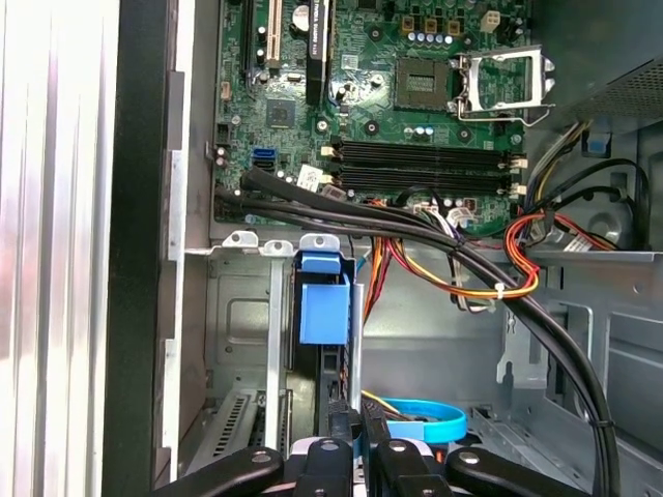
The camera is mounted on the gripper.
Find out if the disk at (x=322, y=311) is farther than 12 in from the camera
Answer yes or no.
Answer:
no
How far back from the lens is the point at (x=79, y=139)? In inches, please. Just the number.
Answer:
12.7
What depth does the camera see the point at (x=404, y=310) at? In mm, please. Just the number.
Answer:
342
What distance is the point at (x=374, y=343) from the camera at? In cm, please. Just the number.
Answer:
34.0
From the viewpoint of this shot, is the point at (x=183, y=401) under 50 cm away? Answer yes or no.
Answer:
yes
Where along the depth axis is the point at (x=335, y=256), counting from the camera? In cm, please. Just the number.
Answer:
17.9
